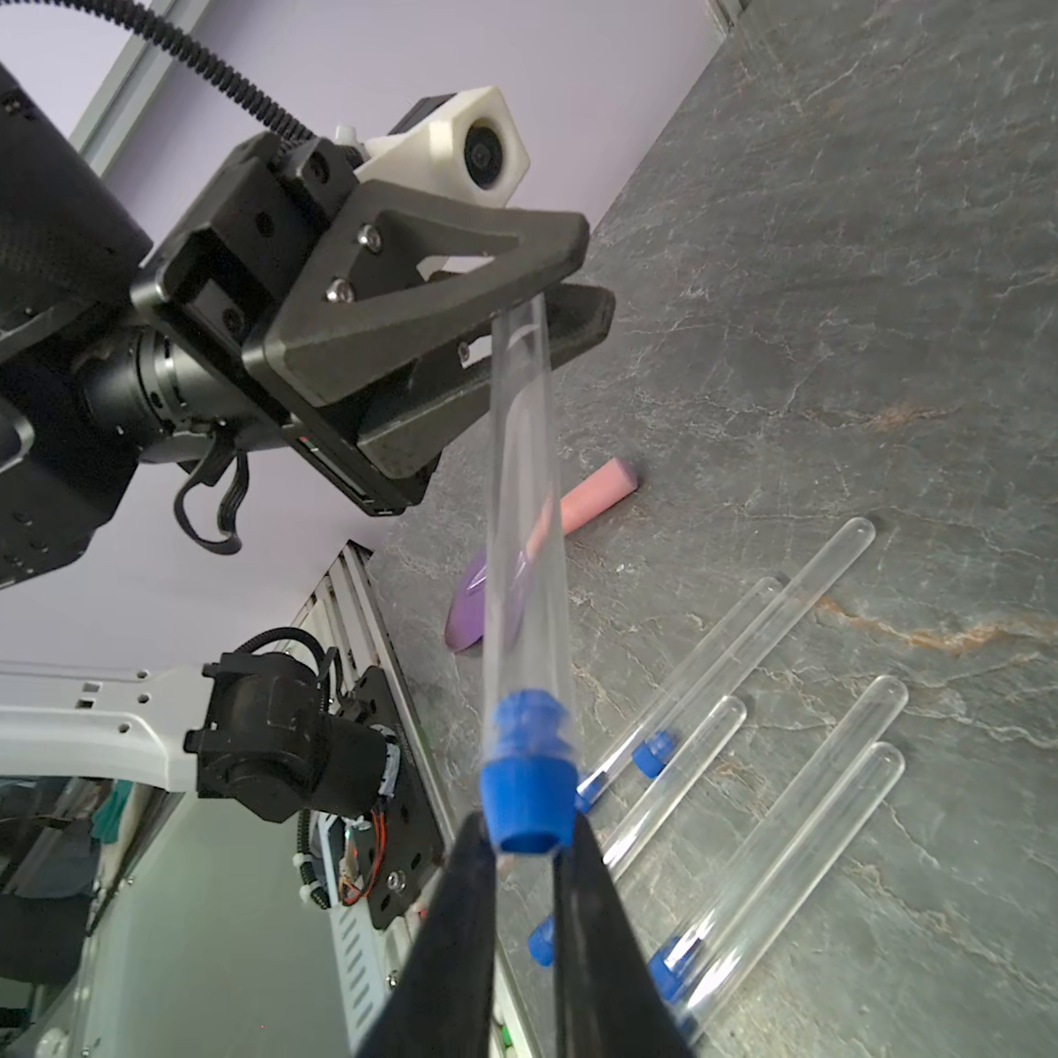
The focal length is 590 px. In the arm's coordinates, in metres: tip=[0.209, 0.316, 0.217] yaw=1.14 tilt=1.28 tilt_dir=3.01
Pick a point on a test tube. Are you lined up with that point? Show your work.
Test tube: at (544, 809)
Where the gripper would land if it went straight down: (926, 963)
Gap right in the image ≈ 0.015 m (measured parallel to the ground, though from here the point appears left of the landing spot)
Gap up in the image ≈ 0.001 m
Image right, in the arm's axes = (cos(yaw), sin(yaw)) = (cos(1.14), sin(1.14)) = (0.418, 0.909)
Image up, in the arm's axes = (-sin(yaw), cos(yaw)) = (-0.909, 0.418)
Move = gap right * image right + gap up * image up = 0.015 * (0.418, 0.909) + 0.001 * (-0.909, 0.418) = (0.005, 0.014) m
New position = tip + move = (0.209, 0.316) + (0.005, 0.014) = (0.214, 0.330) m
Distance to move = sqrt(0.005^2 + 0.014^2) = 0.015 m
Lined up (within 0.02 m)? 0.015 < 0.02, so yes
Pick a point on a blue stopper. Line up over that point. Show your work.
Blue stopper: at (656, 751)
Where the gripper would land if it went straight down: (926, 963)
Gap right in the image ≈ -0.089 m
Gap up in the image ≈ 0.087 m
Image right, in the arm's axes = (cos(yaw), sin(yaw)) = (cos(1.14), sin(1.14)) = (0.418, 0.909)
Image up, in the arm's axes = (-sin(yaw), cos(yaw)) = (-0.909, 0.418)
Move = gap right * image right + gap up * image up = -0.089 * (0.418, 0.909) + 0.087 * (-0.909, 0.418) = (-0.116, -0.045) m
New position = tip + move = (0.209, 0.316) + (-0.116, -0.045) = (0.093, 0.271) m
Distance to move = sqrt((-0.116)^2 + (-0.045)^2) = 0.124 m
Lined up to begin with (within 0.02 m)? 0.124 >= 0.02, so no
